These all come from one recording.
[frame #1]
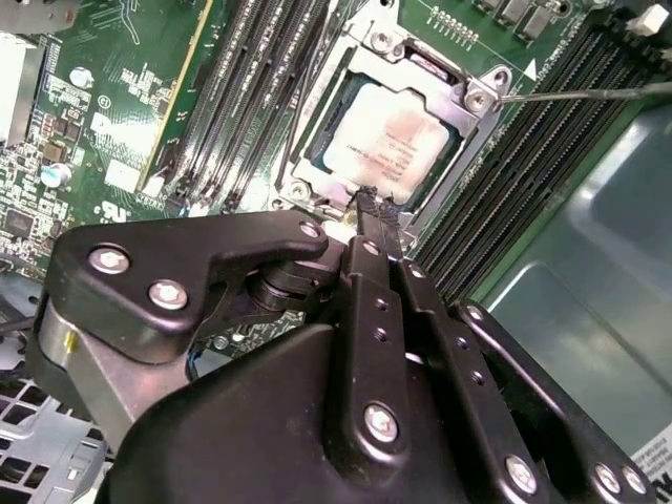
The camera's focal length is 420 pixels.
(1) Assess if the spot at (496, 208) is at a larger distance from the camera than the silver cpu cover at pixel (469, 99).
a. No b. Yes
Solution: b
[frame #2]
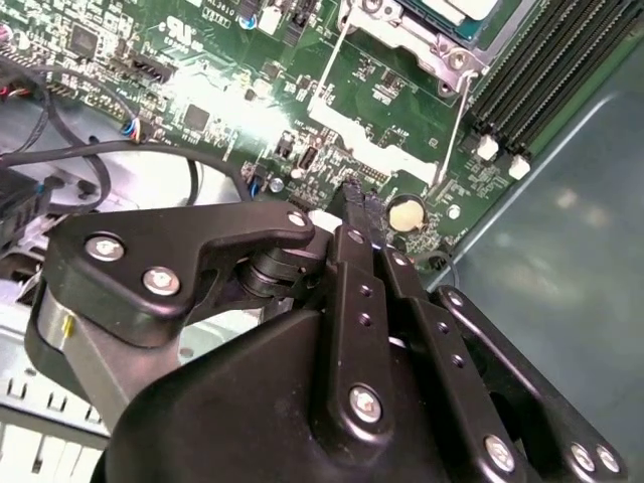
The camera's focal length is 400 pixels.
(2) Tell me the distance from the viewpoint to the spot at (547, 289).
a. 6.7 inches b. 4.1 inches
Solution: a
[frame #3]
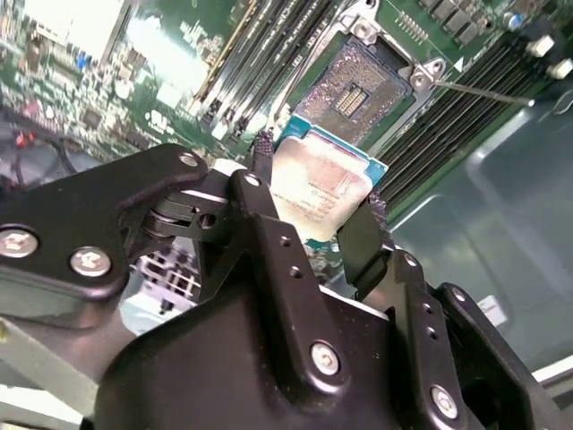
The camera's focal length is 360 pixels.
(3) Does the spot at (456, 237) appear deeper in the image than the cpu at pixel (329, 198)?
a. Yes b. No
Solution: a
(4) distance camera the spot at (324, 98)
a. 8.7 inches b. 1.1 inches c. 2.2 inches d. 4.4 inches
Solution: a
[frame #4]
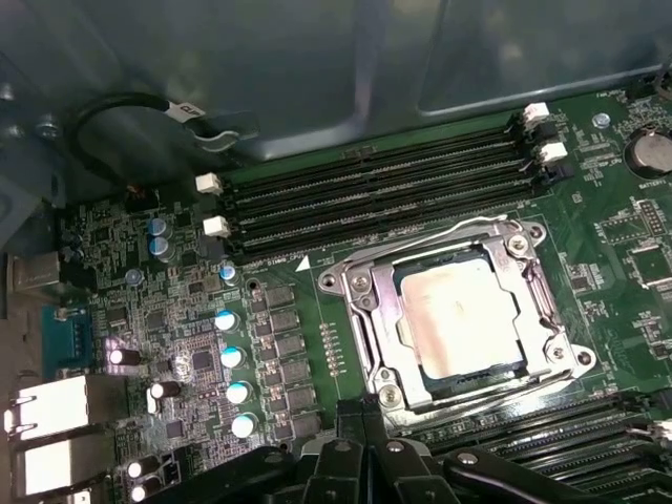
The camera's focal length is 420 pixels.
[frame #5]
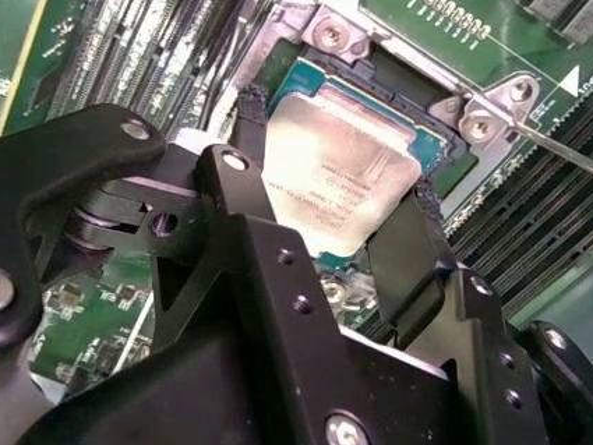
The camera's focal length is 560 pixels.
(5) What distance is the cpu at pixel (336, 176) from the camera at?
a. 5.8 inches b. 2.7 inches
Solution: a
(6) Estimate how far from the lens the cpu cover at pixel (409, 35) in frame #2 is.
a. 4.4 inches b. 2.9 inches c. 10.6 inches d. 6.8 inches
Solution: d
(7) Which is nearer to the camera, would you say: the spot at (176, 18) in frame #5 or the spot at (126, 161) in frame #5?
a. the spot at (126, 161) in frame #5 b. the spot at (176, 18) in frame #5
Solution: a
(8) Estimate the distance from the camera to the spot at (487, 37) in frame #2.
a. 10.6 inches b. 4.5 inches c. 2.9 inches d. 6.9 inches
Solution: d
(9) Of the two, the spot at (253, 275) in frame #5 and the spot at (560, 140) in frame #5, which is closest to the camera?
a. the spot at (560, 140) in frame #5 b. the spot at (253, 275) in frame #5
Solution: b
